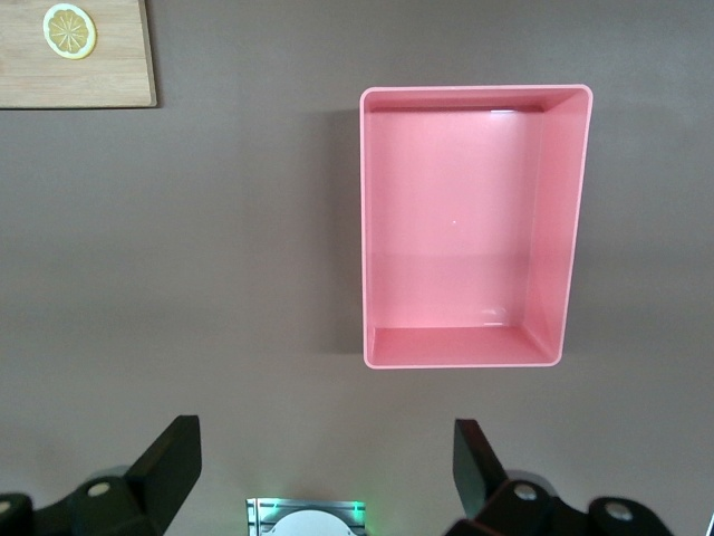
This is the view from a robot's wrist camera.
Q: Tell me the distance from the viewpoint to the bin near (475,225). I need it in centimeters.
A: The bin near (475,225) sits about 57.5cm away.
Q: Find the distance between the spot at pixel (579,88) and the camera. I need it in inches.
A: About 17.2in from the camera.
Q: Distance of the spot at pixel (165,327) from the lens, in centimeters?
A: Close to 62.2cm.
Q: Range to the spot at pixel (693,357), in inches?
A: 24.5in from the camera.
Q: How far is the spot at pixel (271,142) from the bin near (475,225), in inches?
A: It's about 11.3in.
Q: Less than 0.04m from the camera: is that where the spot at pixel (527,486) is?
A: No
